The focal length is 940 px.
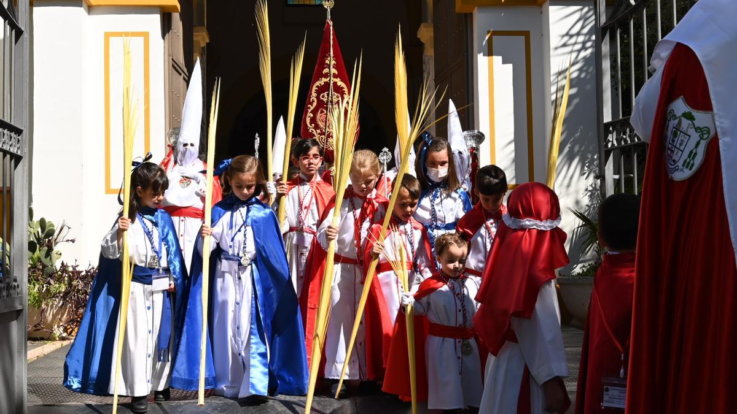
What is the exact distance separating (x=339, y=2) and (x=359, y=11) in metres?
0.40

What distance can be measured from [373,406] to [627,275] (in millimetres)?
2146

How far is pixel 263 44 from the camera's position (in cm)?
507

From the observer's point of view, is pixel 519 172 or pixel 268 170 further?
pixel 519 172

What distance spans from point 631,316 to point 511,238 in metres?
0.62

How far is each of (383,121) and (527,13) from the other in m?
7.89

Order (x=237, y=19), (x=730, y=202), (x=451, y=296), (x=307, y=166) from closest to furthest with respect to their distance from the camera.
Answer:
1. (x=730, y=202)
2. (x=451, y=296)
3. (x=307, y=166)
4. (x=237, y=19)

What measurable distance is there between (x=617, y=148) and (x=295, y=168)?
7.22ft

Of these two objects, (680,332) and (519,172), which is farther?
(519,172)

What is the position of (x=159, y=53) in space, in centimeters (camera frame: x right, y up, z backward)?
(-200, 147, -895)

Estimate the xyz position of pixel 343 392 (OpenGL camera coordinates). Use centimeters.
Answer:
(-14, -107, -539)

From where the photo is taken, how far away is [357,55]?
16.5 metres

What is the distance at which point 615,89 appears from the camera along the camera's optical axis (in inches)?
373

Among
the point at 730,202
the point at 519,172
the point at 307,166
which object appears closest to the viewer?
the point at 730,202

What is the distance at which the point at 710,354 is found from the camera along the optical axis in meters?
2.46

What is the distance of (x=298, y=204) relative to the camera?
630 cm

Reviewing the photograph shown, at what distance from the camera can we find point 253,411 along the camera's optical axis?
196 inches

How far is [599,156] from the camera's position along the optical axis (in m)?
6.59

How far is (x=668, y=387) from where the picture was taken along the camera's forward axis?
104 inches

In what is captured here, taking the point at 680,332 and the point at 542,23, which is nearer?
the point at 680,332

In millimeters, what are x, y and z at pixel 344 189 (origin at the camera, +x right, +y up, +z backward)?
(-112, 82, -4316)

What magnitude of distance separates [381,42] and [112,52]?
28.1 ft

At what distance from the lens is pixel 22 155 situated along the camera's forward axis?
4.91 m
